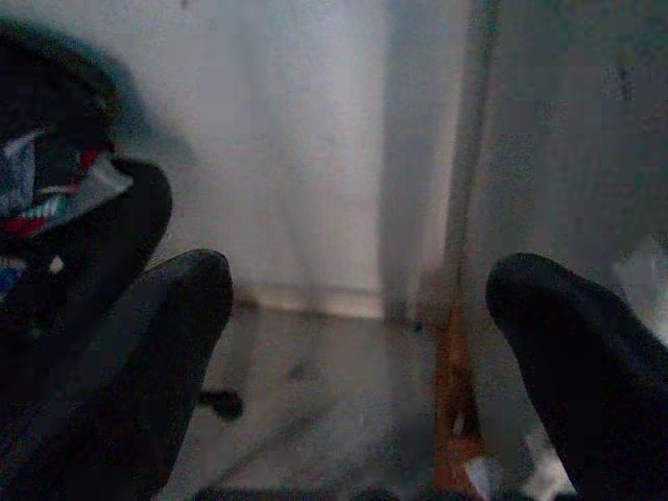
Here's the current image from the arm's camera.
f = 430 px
<question>Need depth of the point at (x=199, y=361) from the camera. Use mm. Answer in a sentence.</question>
<answer>The depth is 87 mm.</answer>
<question>What's the depth of the point at (x=391, y=61) in this frame (mm)? Answer in a sentence.</question>
<answer>Its depth is about 577 mm.</answer>
<question>Could you check which is nearer to the camera, the point at (x=166, y=342) or the point at (x=222, y=383)? Tell me briefly.</question>
<answer>The point at (x=166, y=342), by the look of it.</answer>
<question>Assess if the point at (x=404, y=358) is at a larger distance from the camera than the point at (x=134, y=437).</question>
<answer>Yes</answer>
<question>What's the 3D distance the point at (x=404, y=358) to the point at (x=166, y=342) (mm)? Answer in a sentence.</question>
<answer>It's about 884 mm.</answer>
